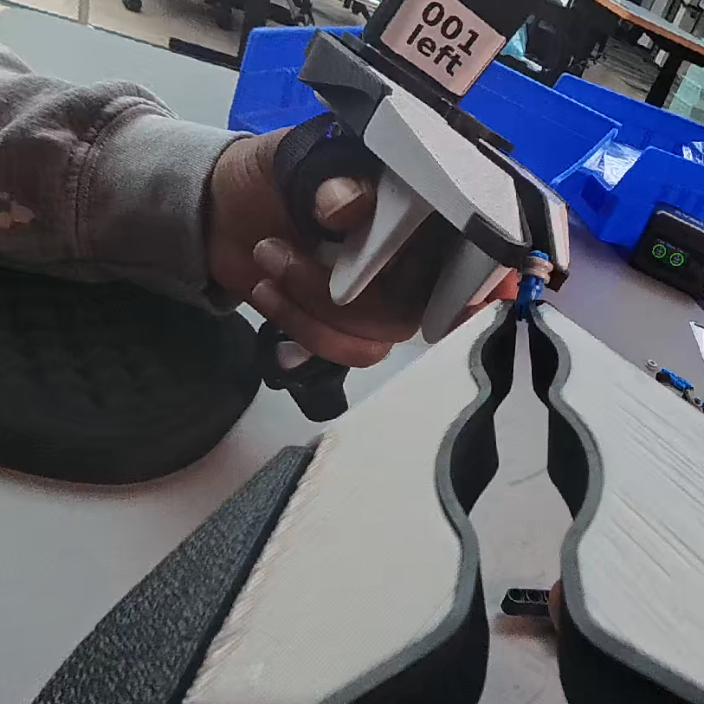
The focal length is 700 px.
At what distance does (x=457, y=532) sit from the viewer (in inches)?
3.16

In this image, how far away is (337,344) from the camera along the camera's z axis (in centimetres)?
26.2

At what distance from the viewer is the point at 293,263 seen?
0.25 m

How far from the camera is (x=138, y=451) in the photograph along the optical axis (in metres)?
0.28
